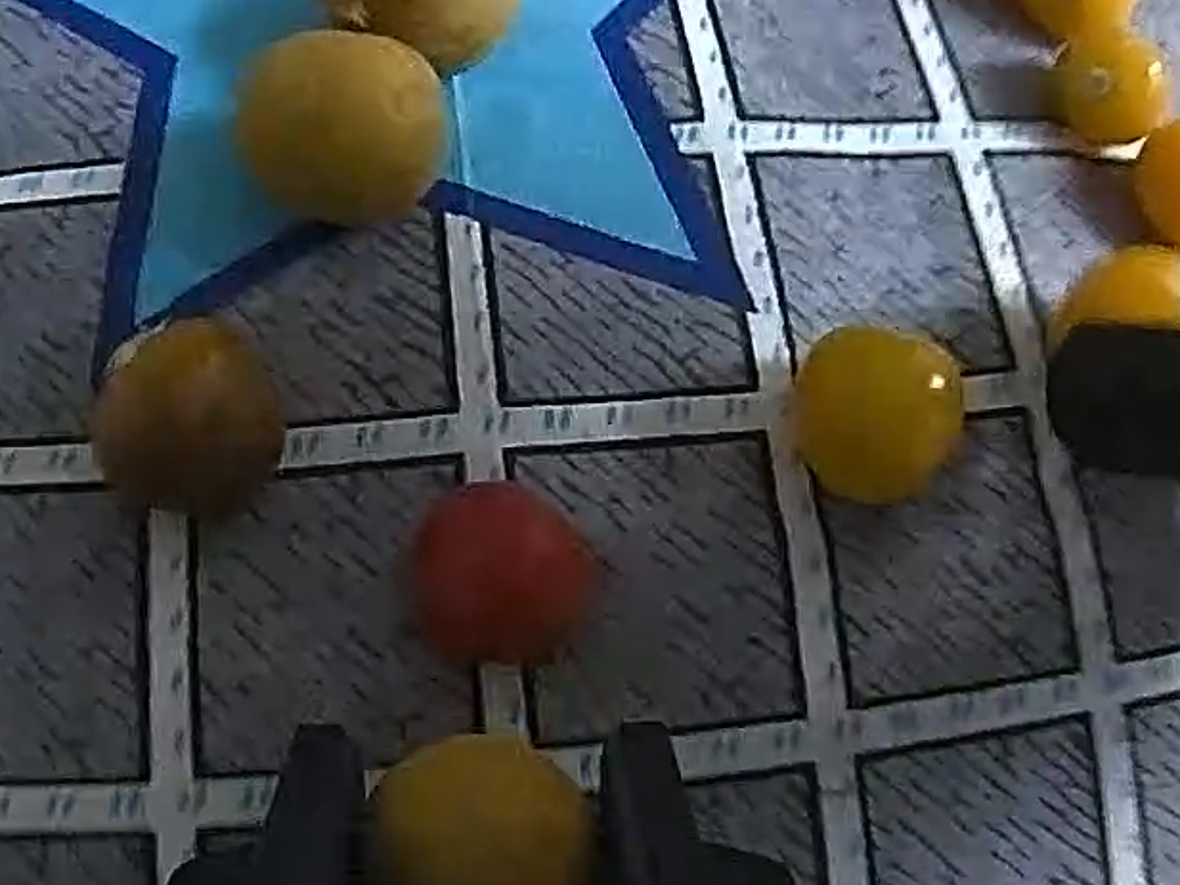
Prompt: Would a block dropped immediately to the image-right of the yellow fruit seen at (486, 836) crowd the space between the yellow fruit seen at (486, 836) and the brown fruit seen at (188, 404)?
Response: No.

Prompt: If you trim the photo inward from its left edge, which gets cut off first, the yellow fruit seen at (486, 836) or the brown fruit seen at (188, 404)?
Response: The brown fruit.

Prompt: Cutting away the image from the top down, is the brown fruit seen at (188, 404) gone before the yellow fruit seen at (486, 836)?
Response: Yes.

